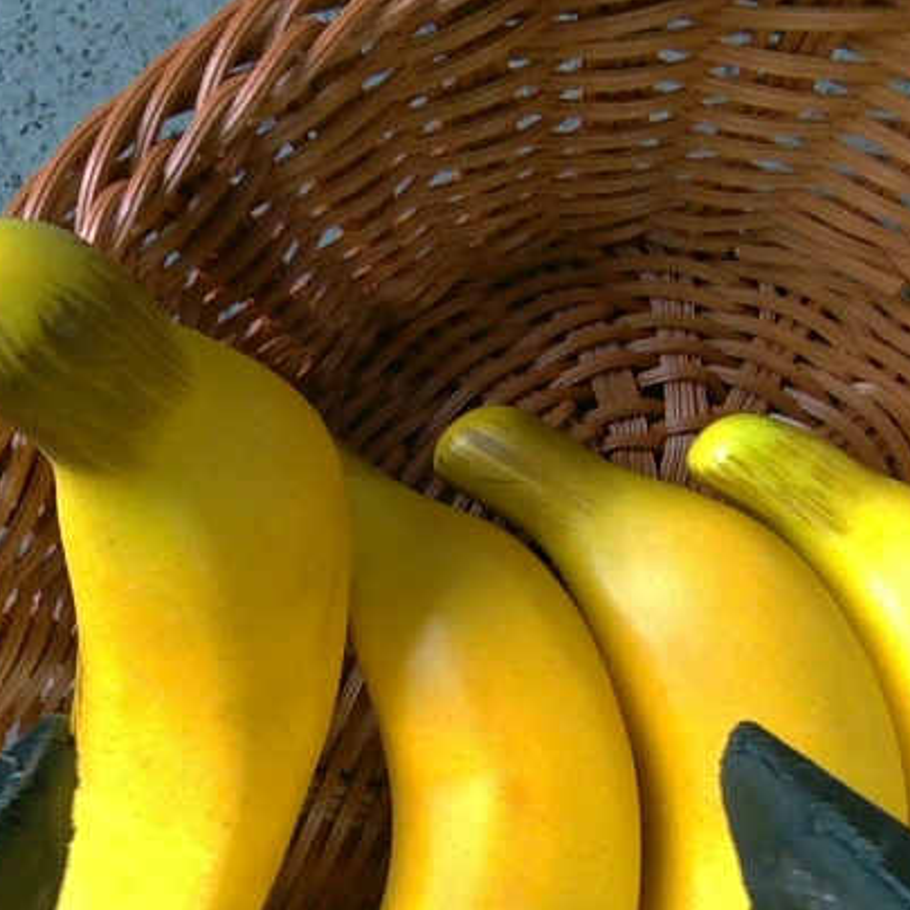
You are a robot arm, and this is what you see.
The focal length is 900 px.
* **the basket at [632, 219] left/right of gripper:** right
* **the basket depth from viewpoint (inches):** 6.3
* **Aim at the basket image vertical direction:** up
